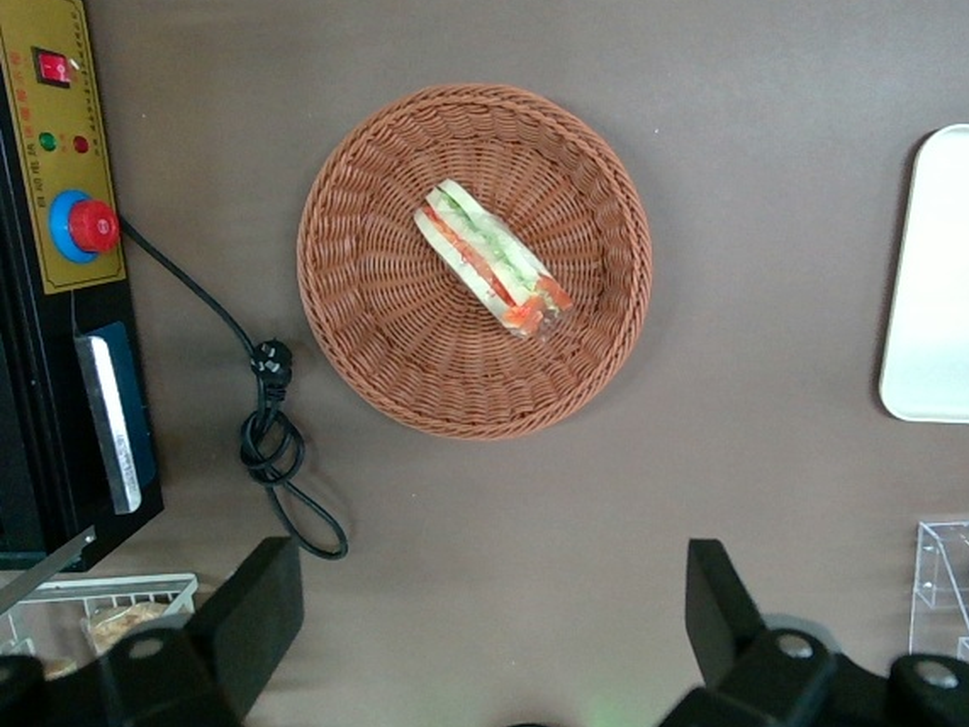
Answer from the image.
The estimated width of the round reddish-brown wicker basket is 290 millimeters.
Between the round reddish-brown wicker basket and the sandwich, the one that lies farther from the camera is the round reddish-brown wicker basket.
Taking depth into account, the sandwich near x=491, y=259 and the round reddish-brown wicker basket near x=374, y=313 are 154 millimeters apart.
